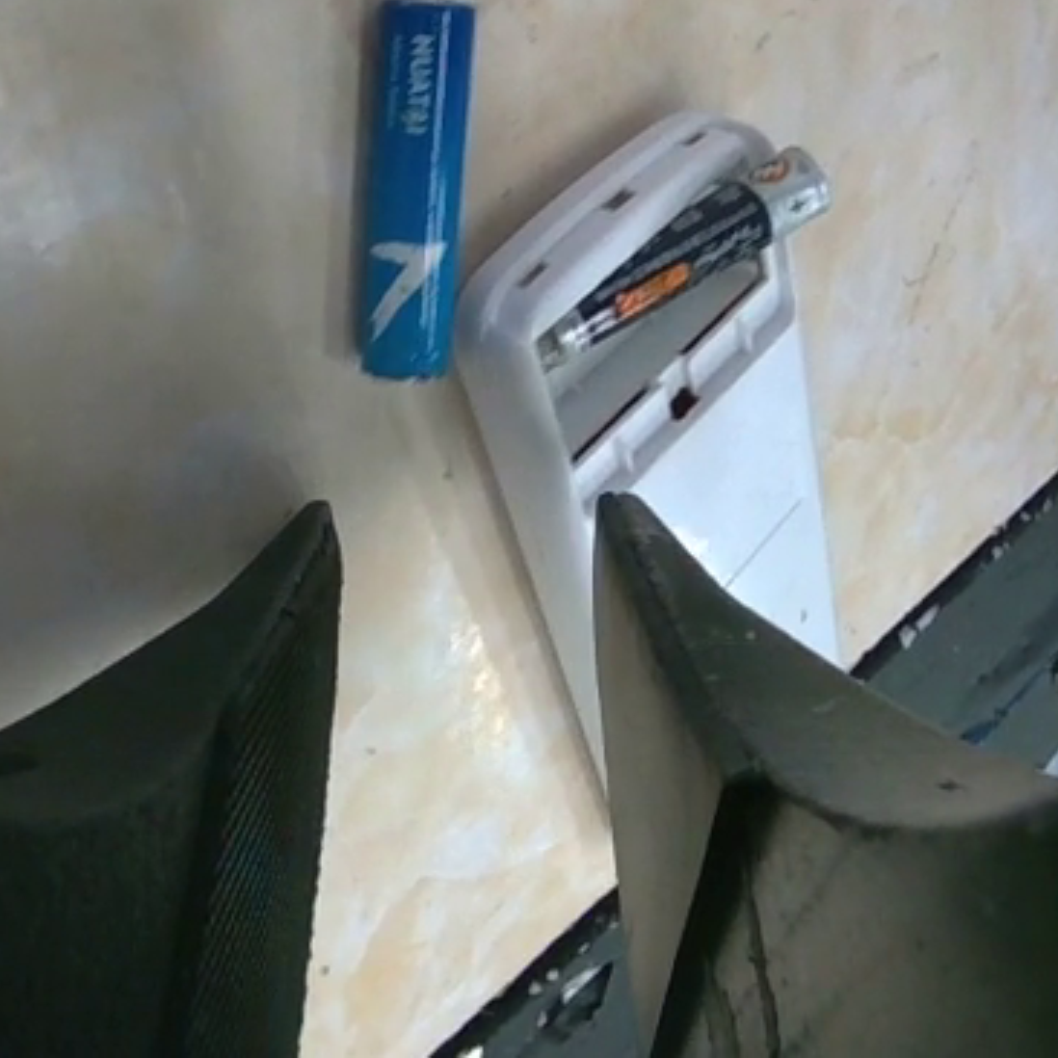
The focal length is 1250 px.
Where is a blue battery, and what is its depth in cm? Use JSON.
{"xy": [423, 30], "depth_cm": 13.2}
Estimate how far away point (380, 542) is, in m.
0.161
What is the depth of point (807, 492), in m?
0.204
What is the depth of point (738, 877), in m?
0.075
